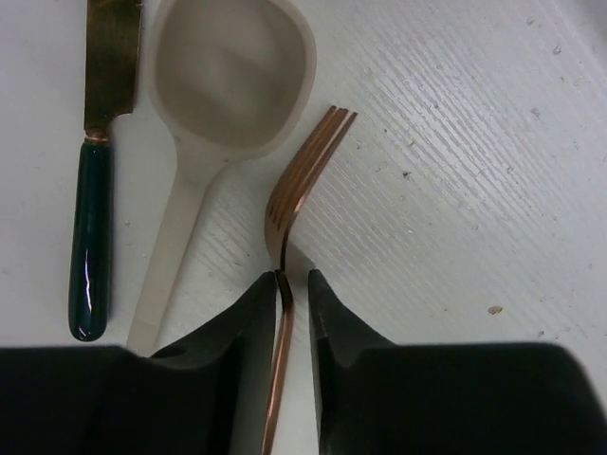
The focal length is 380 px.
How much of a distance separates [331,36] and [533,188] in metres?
0.091

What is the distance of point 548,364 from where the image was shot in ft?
0.106

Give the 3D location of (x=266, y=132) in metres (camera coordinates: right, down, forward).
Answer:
(-0.013, -0.034, 0.130)

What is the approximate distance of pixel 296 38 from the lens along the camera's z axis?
11.9 centimetres

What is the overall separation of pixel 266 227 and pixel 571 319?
0.134 metres

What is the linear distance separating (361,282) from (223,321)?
7.3 cm

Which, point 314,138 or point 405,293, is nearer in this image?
point 314,138

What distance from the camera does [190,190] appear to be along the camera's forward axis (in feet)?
0.452

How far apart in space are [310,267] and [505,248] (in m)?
0.077

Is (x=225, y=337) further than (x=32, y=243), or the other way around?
(x=32, y=243)

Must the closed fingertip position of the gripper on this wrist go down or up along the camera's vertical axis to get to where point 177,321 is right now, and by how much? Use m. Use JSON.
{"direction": "down", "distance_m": 0.019}

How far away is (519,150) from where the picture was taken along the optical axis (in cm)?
13.3

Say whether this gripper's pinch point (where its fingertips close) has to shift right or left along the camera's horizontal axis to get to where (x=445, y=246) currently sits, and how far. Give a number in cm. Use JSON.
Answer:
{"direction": "right", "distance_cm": 6.0}

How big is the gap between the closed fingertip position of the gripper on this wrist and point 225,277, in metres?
0.027

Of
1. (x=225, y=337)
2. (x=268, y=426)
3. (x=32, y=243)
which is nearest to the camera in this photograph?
(x=225, y=337)

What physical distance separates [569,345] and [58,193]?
0.715 feet

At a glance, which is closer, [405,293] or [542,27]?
[542,27]

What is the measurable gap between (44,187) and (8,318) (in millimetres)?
64

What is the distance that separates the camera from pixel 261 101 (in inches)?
4.92

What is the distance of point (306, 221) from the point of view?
14.2 cm

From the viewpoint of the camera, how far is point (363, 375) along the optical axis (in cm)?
3.2

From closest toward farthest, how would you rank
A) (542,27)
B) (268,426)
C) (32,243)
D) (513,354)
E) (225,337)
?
(513,354) < (225,337) < (542,27) < (32,243) < (268,426)

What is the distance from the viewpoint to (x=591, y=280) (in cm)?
15.0

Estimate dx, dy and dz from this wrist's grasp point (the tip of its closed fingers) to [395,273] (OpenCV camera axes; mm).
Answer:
(41, -2, 1)

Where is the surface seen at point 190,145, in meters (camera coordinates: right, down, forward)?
(-0.041, -0.030, 0.132)

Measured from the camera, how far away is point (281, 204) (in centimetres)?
13.8

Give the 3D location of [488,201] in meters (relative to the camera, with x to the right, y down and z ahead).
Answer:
(0.069, -0.011, 0.140)
